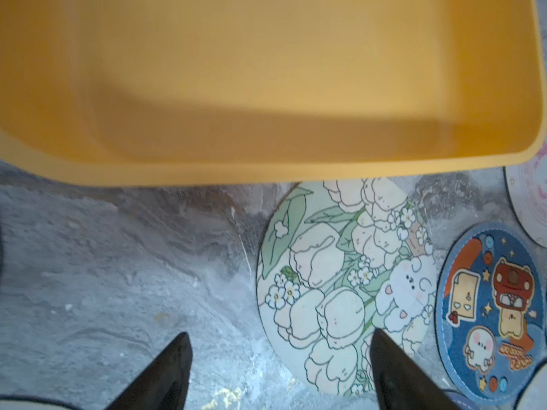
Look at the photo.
Find the distance between the spot at (380, 353) and the camera. Report lengths in millimetres. Roughly is fine.
81 millimetres

Does the gap between the lens and the spot at (128, 58) exceed 300 millimetres? Return a boolean.
false

I want to know how far the spot at (314, 19) is from the camera. Report lengths in millimetres. Roughly is fine.
193 millimetres

I'd like to know which is nearer the camera: the spot at (385, 109) or the spot at (38, 229).
the spot at (38, 229)

Estimate the distance from the camera to the spot at (201, 324). Report lengths in millimetres. Roughly is fine.
161 millimetres

please estimate depth for the spot at (324, 252)
Report lengths in millimetres. Roughly is fine.
189 millimetres

Can you estimate how far the spot at (201, 324) is from the spot at (385, 109), in millimetres? Roughly is fine.
228 millimetres

distance from the spot at (324, 252) to the spot at (128, 58), in millimetres? Roughly is fine.
190 millimetres

